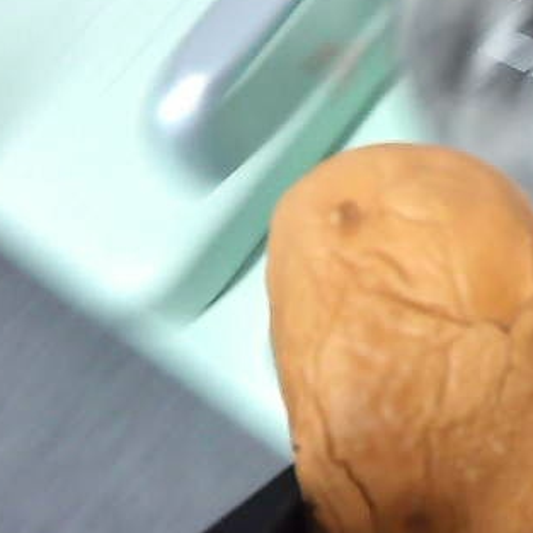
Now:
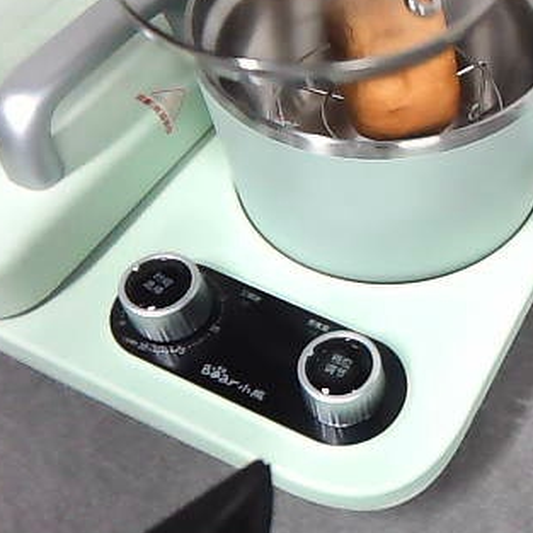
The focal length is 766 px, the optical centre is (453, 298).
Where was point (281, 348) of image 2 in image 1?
hidden
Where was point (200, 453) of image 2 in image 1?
hidden
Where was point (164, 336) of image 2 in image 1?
hidden
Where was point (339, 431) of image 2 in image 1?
hidden
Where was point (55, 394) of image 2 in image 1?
hidden
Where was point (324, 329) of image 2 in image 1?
hidden
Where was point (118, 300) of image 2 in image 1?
hidden
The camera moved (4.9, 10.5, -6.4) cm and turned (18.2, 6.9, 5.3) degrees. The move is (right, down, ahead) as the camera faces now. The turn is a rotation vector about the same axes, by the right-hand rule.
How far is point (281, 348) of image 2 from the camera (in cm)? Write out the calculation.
Same point in image 1: hidden, so can't triangulate
Estimated depth ≈ 32.1 cm
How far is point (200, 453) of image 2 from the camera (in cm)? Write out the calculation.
Same point in image 1: hidden, so can't triangulate
Estimated depth ≈ 35.8 cm
